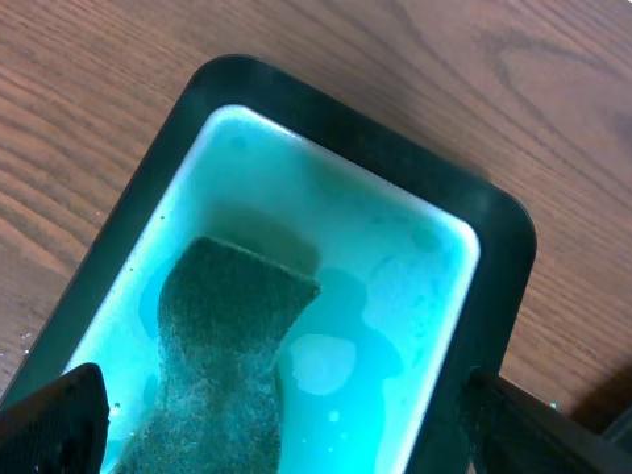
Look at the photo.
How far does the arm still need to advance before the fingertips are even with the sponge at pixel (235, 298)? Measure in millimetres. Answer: Around 85 millimetres to go.
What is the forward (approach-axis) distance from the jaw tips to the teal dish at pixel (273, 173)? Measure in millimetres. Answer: I'd say 151 millimetres.
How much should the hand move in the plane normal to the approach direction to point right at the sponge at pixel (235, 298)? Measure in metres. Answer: It's 0.021 metres to the left and 0.033 metres down.
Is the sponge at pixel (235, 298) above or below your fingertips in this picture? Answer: The sponge at pixel (235, 298) appears above the fingertips in the picture.
